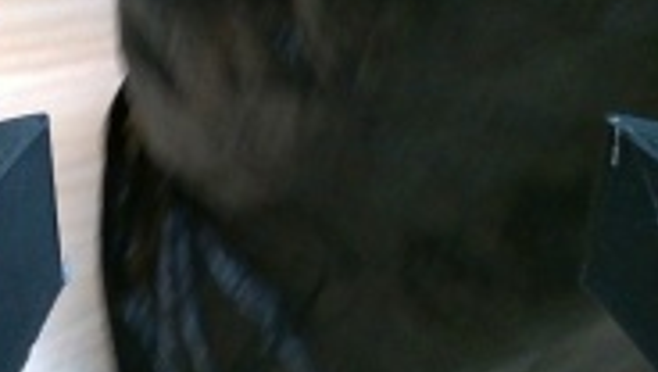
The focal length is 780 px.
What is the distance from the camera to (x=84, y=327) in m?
0.243

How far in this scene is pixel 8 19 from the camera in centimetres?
32.6

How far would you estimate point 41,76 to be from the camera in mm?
310

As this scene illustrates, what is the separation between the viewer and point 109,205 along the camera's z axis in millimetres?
265
